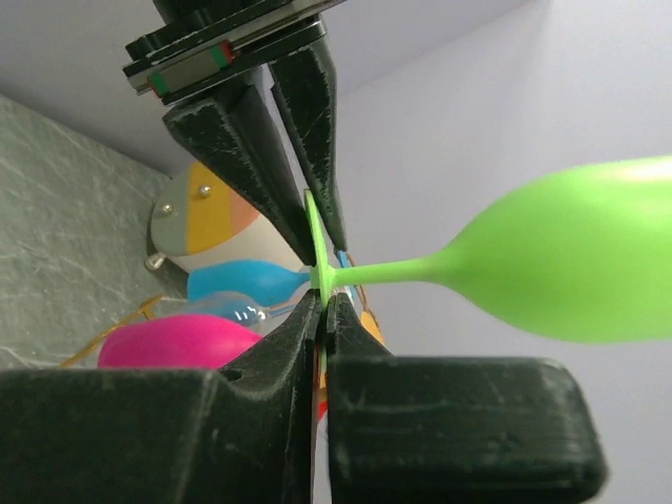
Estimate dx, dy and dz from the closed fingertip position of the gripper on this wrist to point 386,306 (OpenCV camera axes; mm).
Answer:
(88, 95, 663)

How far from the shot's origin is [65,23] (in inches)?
20.29

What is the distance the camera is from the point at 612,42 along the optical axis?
762 millimetres

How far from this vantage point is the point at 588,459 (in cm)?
2.9

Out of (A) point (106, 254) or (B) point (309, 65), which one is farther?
(A) point (106, 254)

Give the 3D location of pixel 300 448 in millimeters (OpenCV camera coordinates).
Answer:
(-7, 31, 64)

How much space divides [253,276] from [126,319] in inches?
10.94

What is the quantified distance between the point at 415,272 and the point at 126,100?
26.91 inches

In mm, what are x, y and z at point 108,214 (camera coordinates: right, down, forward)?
(-370, -54, 645)

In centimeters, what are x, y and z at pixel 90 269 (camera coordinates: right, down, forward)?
(-35.1, 2.8, 56.7)

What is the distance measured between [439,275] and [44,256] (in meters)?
0.526

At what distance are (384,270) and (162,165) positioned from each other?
843 millimetres

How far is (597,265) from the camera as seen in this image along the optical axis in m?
0.153

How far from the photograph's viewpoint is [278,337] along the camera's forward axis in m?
0.098

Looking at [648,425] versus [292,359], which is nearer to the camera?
[292,359]

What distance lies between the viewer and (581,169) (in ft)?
0.581

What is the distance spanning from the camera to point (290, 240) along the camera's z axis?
19.0 centimetres

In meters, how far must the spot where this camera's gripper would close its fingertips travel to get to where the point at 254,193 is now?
0.057

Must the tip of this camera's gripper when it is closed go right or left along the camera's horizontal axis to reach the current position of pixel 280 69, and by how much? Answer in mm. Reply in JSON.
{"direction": "left", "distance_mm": 19}

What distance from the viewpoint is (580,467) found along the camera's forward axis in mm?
29

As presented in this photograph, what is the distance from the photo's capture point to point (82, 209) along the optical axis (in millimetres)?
597

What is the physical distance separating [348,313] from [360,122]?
807 millimetres

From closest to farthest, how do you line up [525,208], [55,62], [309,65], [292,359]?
[292,359] → [309,65] → [525,208] → [55,62]

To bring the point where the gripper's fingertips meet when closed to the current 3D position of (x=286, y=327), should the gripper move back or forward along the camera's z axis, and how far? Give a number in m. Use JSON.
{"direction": "back", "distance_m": 0.044}

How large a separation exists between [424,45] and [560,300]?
0.797m

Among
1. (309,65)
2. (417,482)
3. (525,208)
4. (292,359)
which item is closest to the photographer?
(417,482)

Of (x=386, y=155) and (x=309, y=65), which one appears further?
(x=386, y=155)
